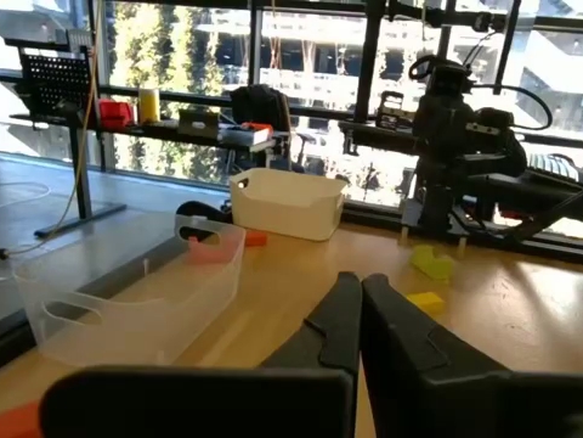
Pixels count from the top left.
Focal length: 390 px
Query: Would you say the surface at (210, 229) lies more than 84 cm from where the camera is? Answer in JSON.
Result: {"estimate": false}
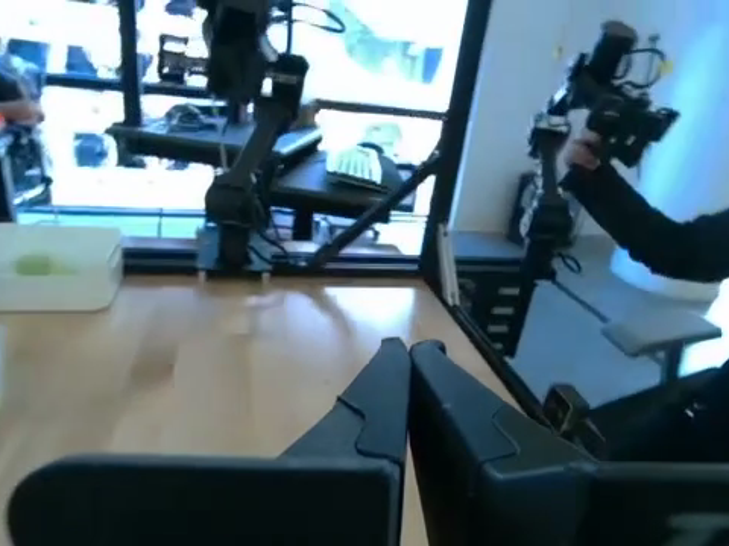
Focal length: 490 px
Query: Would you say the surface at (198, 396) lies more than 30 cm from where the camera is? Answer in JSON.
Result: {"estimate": true}
